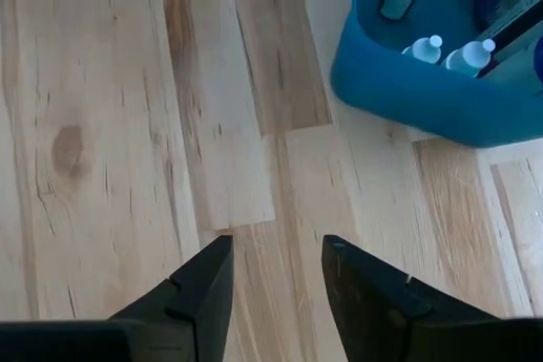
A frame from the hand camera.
How far would my fingertips travel in a straight line to get to the teal box near x=455, y=105? Reply in plain English.
The gap is 11.9 centimeters.
